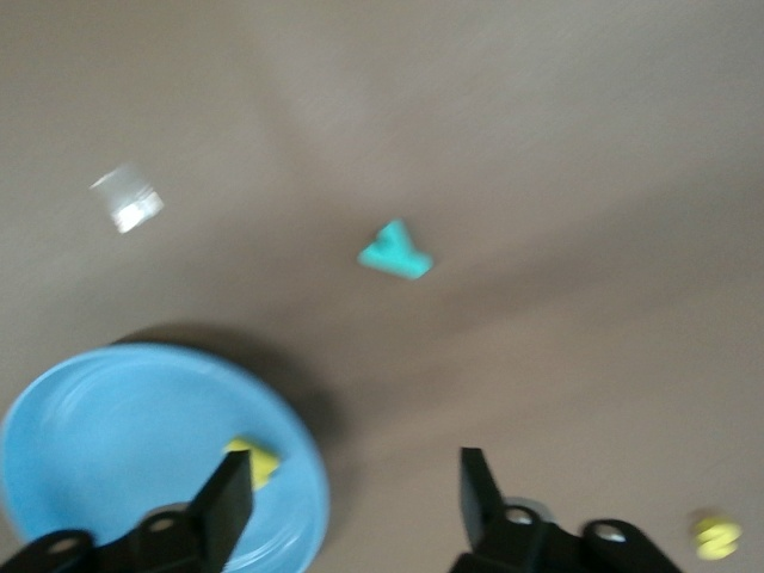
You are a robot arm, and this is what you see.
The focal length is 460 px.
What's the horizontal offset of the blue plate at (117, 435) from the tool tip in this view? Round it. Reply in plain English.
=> For the fingers to line up with the blue plate at (117, 435), the hand should shift 16 cm to the left.
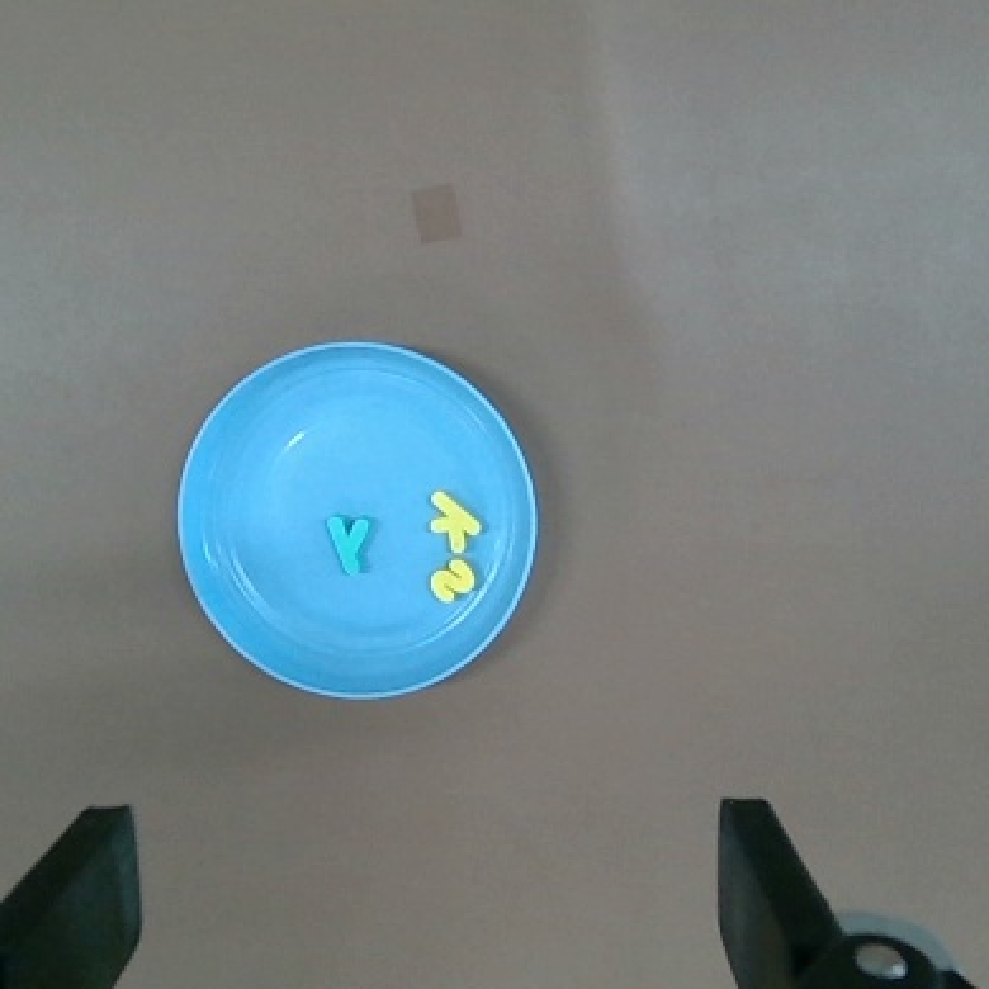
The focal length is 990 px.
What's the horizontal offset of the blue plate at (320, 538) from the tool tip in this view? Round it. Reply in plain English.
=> For the fingers to line up with the blue plate at (320, 538), the hand should shift 9 cm to the left.
